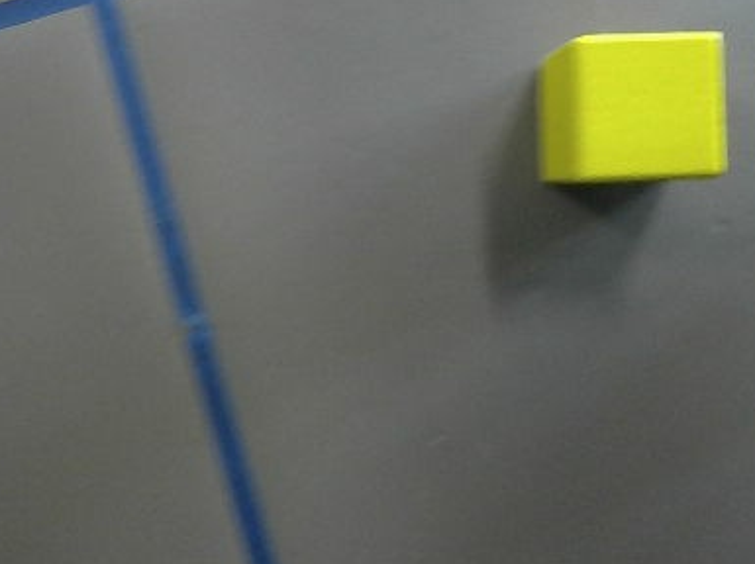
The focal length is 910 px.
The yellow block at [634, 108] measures 7 centimetres across.
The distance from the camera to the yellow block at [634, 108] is 31 centimetres.
